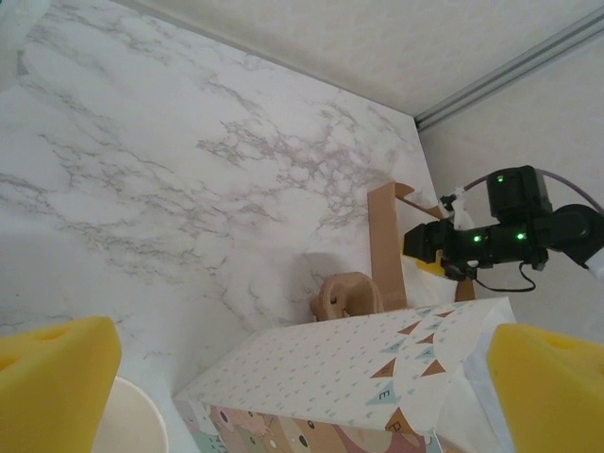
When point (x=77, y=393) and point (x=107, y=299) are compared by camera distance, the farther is point (x=107, y=299).
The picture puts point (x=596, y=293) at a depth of twenty-five inches.
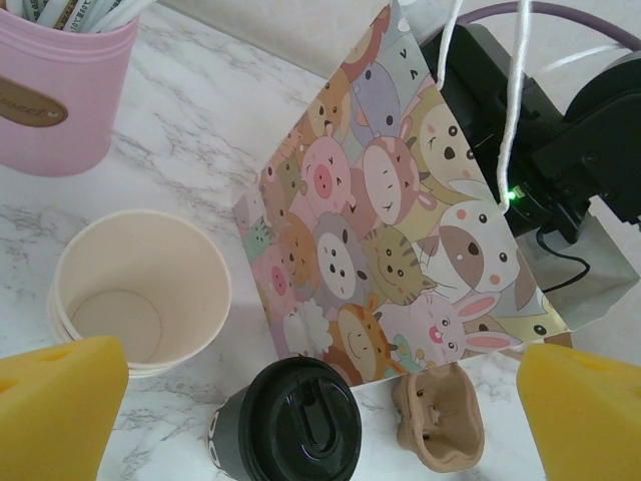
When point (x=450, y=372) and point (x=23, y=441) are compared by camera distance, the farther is point (x=450, y=372).
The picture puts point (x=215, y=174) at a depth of seventeen inches.
